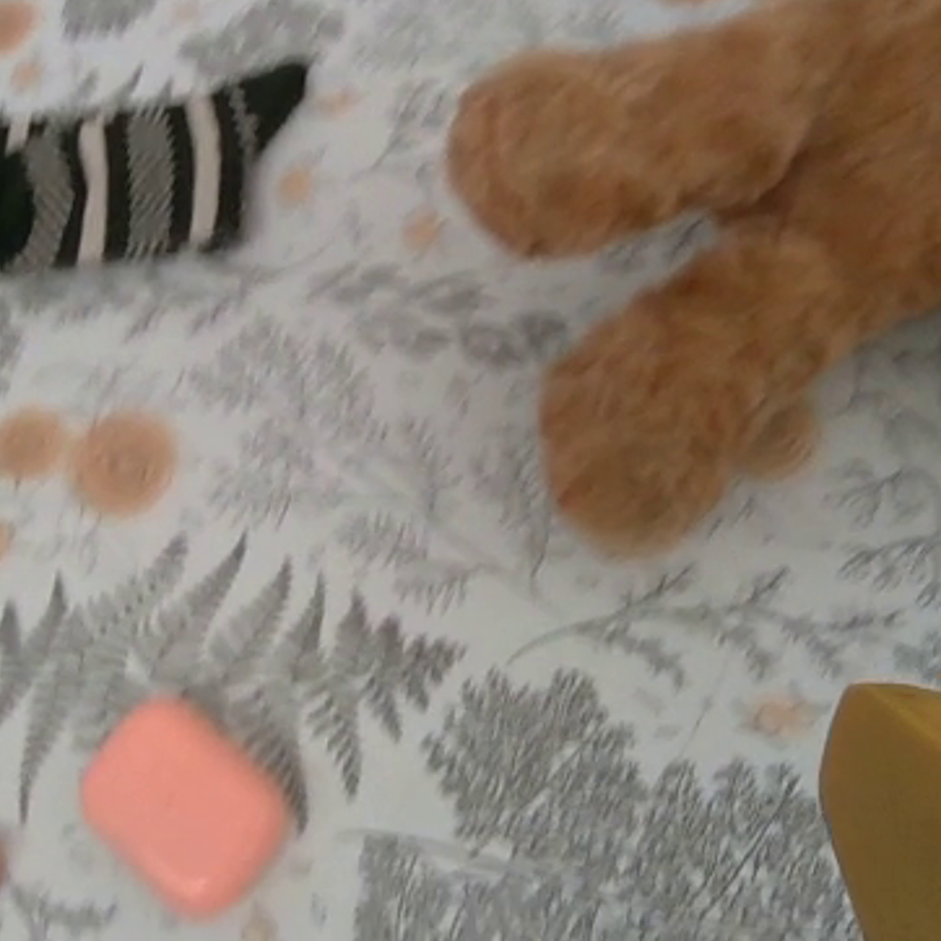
For reaching the pink case near (183, 801), does the teddy go up or down in the picture? Down
Relative to the sock, tell me if the teddy is right or left in the image. Right
For the teddy, the stationary target, which direction must the pink case near (183, 801) be moved horizontally in the image? Right
